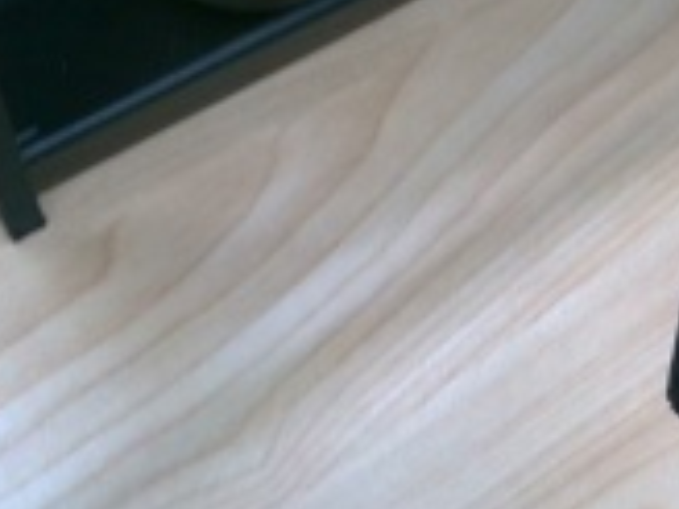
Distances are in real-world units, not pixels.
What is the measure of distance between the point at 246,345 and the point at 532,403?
0.071 metres

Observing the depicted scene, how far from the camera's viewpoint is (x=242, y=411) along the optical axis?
215 millimetres

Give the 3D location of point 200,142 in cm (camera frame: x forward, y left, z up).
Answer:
(26.5, 4.2, 3.3)

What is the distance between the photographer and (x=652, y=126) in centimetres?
27.7

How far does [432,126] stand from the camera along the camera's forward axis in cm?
27.3

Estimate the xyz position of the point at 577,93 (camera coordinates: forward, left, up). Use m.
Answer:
(0.285, -0.072, 0.050)

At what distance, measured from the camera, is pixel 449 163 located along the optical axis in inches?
10.41

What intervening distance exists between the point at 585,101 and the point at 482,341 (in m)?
0.095

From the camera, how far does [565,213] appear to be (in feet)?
0.839

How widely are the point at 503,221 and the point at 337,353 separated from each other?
0.063 metres

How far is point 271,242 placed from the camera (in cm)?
24.5

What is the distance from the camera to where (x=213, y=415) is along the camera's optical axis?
21.4cm

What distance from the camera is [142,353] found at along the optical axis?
222 millimetres

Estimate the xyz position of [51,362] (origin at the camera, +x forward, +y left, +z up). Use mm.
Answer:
(219, 72, -27)

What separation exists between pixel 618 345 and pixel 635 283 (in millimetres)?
20

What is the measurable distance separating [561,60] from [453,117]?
45mm

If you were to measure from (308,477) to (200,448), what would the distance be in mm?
26

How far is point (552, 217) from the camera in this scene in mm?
254
